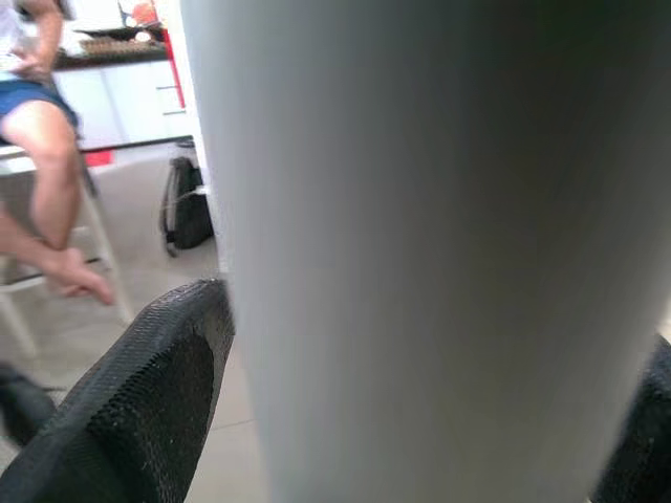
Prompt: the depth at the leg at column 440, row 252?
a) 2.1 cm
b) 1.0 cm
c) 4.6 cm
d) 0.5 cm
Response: c

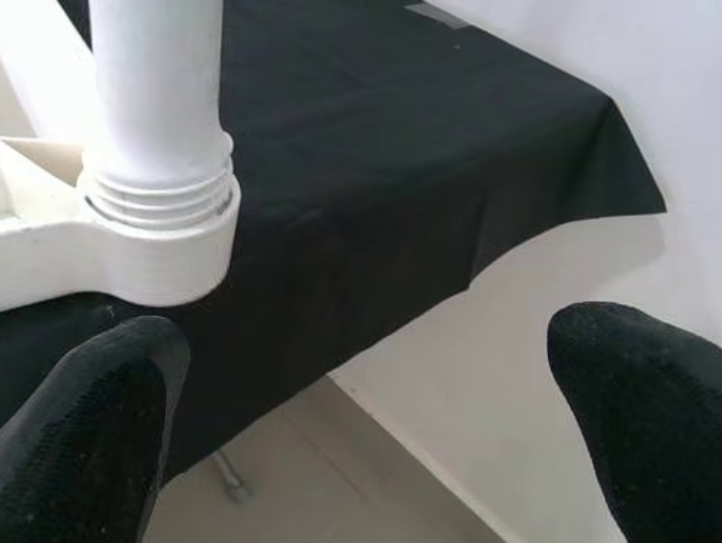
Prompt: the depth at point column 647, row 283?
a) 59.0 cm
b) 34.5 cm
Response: a

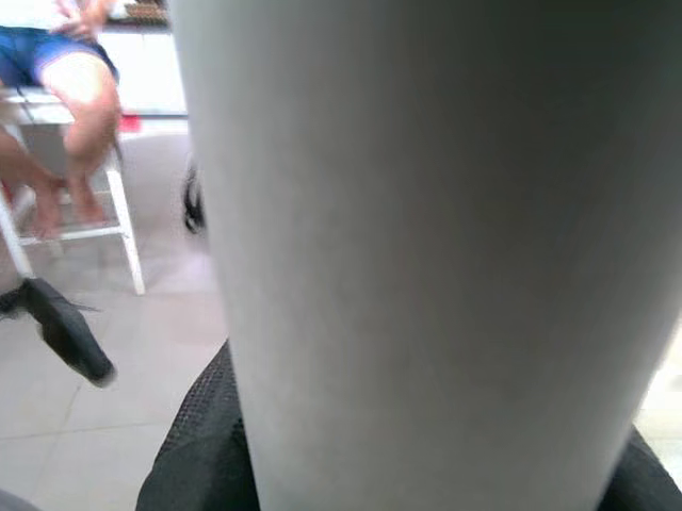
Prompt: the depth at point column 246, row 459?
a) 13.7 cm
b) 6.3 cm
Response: b

